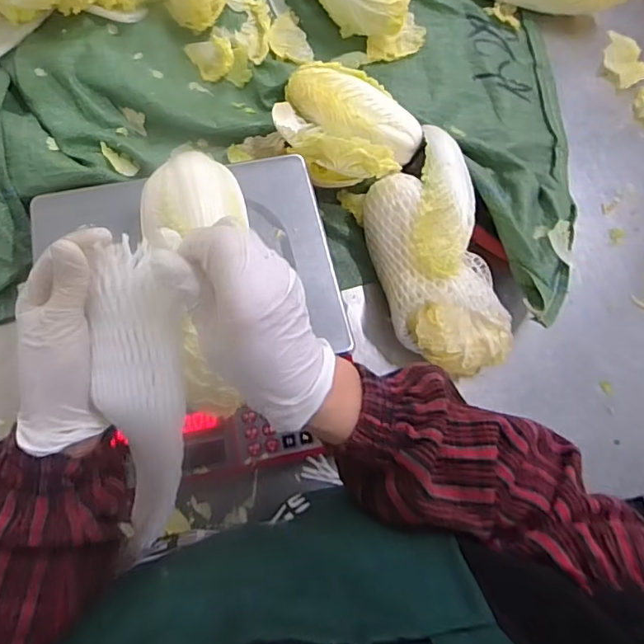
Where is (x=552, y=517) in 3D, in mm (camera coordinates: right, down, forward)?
(132, 107, 364)

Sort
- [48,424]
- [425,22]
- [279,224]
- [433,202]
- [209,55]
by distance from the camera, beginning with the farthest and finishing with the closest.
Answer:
1. [425,22]
2. [209,55]
3. [433,202]
4. [279,224]
5. [48,424]

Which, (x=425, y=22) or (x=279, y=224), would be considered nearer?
(x=279, y=224)

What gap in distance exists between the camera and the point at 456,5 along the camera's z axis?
73.3 cm

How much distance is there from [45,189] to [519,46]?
2.294 feet

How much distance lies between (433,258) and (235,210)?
24.3 cm

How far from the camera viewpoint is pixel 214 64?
0.650 m

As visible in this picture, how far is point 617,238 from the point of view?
732 millimetres

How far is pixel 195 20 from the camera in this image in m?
0.622

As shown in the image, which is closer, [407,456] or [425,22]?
[407,456]

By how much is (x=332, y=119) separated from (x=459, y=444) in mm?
419

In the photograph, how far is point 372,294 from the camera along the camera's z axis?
65.6 cm

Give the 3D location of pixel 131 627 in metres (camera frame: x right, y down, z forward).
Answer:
(-0.096, 0.142, 0.280)

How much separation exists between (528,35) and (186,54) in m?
0.520

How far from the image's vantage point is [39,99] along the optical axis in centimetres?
56.7

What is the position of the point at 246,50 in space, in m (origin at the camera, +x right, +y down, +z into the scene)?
(-0.105, -0.378, 0.643)

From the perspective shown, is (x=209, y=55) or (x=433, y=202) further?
(x=209, y=55)

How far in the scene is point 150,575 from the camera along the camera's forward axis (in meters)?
0.318

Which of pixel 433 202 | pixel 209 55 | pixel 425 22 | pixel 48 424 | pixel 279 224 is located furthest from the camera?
pixel 425 22

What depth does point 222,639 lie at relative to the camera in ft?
0.853

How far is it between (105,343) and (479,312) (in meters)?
0.418

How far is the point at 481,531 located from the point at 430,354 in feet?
0.877

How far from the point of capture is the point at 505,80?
0.731 meters
